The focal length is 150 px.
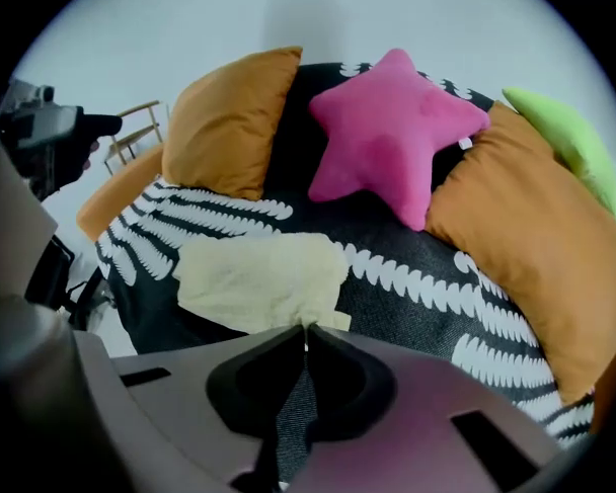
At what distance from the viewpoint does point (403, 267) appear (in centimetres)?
19.0

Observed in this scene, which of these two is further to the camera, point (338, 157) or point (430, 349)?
point (338, 157)

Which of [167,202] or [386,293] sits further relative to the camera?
[167,202]

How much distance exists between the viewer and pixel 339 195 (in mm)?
303

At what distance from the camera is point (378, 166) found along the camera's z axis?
0.712 feet

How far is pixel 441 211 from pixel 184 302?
0.394m

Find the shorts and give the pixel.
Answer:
(258, 276)

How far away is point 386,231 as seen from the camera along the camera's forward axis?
238mm

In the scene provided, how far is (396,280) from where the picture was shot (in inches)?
7.05

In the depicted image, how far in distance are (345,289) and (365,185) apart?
0.193 meters

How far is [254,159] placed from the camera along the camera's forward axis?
0.294 m

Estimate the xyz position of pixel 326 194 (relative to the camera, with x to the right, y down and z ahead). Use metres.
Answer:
(0.039, -0.107, 0.309)

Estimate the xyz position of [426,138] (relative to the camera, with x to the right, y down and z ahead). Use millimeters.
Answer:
(181, -167, 173)

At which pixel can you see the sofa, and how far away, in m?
(425, 288), 0.166 m

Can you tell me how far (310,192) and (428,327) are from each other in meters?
0.314

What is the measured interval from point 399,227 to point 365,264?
10.8 cm

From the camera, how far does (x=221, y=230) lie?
263mm

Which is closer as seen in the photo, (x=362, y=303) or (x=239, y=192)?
(x=362, y=303)

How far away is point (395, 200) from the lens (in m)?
0.236
